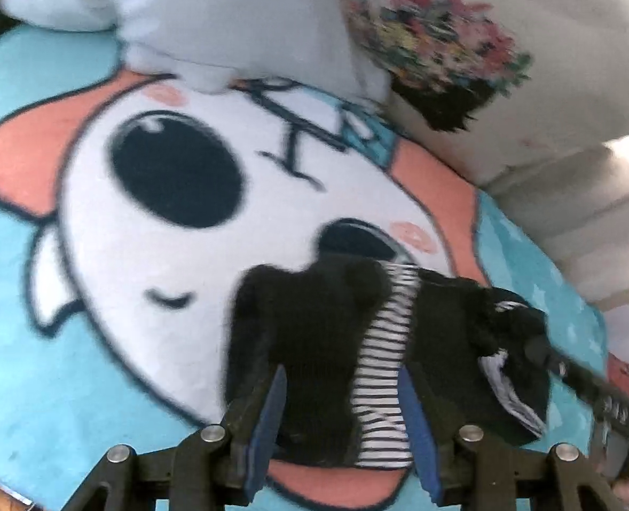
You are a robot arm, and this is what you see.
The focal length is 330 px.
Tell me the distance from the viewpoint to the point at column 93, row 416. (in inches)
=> About 4.9 in from the camera.
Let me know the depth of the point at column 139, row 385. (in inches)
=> Around 5.6 in.
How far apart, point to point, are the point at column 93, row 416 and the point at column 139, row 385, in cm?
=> That's roughly 3.2 cm.
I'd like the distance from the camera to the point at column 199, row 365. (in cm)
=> 16.3 cm, roughly.
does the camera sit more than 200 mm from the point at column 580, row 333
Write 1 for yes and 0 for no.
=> 1
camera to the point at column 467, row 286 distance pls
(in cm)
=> I'd say 27.6 cm.
